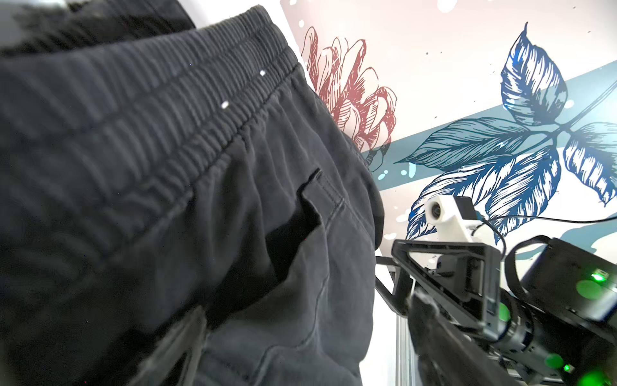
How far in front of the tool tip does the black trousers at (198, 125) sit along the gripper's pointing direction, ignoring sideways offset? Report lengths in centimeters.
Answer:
2.6 centimeters forward.
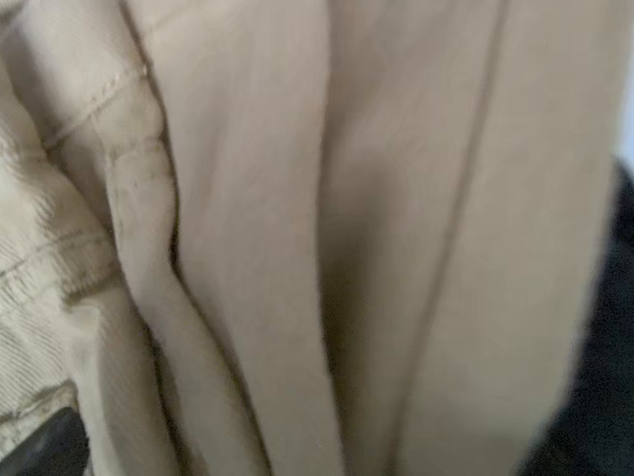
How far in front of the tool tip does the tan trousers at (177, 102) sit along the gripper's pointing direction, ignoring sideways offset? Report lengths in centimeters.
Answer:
4.6 centimeters forward.
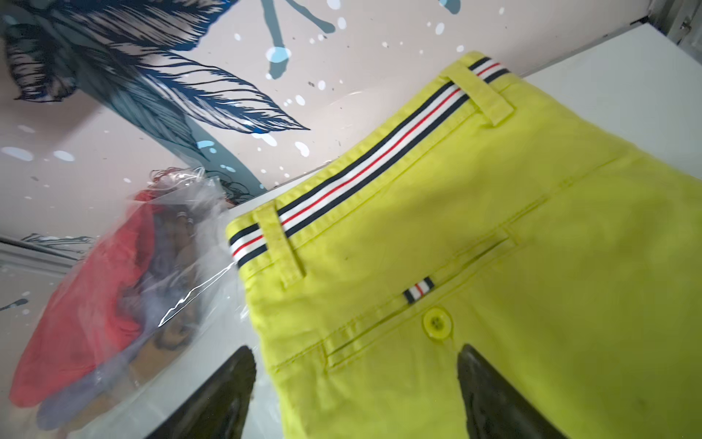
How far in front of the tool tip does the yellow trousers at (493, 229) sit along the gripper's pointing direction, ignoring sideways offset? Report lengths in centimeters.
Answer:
6.4 centimeters forward.
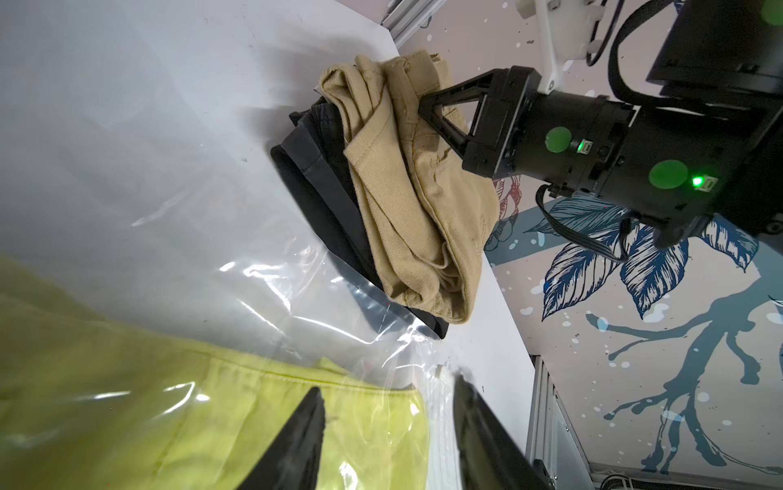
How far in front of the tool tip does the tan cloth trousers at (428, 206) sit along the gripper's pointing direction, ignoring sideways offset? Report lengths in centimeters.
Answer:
17.7 centimeters forward.
